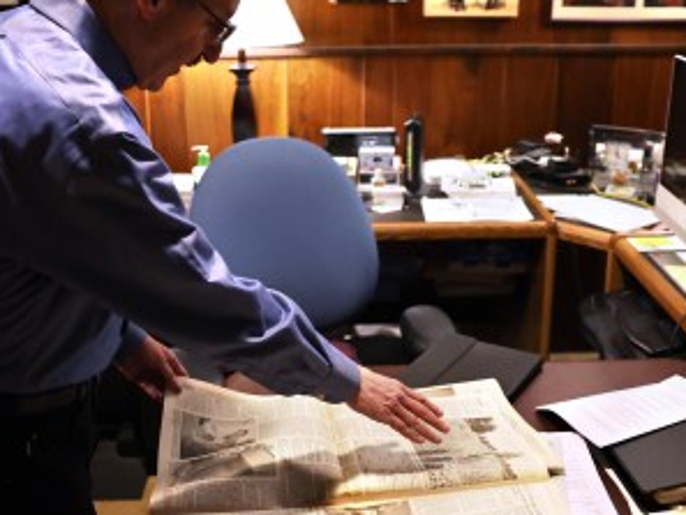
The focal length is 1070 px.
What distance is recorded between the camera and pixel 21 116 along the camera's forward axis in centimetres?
128

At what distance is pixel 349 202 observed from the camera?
2519 mm

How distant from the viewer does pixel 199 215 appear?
2401 millimetres

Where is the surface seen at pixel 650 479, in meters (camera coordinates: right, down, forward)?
(0.42, 0.30, 1.45)

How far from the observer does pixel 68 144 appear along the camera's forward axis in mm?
1266

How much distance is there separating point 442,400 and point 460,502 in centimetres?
31

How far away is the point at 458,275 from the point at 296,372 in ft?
7.29

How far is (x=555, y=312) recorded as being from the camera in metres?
3.77

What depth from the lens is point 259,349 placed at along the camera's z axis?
136 cm

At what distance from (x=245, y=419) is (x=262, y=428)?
0.04 m

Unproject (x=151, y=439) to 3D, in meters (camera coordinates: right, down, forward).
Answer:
(-0.41, 0.39, 2.29)

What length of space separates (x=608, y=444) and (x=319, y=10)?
219 cm

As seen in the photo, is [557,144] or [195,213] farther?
[557,144]

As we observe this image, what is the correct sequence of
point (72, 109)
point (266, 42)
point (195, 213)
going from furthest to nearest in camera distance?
point (266, 42) > point (195, 213) > point (72, 109)

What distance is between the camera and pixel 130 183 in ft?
4.18

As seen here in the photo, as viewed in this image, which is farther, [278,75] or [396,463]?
[278,75]

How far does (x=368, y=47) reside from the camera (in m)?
3.45

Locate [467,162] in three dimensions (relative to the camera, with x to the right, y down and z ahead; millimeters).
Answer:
(401, -303, 3438)

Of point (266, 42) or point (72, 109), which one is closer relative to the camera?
point (72, 109)

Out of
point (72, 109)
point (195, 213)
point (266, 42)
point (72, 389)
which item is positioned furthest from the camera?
point (266, 42)

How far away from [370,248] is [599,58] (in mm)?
1389

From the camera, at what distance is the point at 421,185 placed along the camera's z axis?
10.7 feet

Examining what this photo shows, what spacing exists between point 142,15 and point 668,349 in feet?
4.62
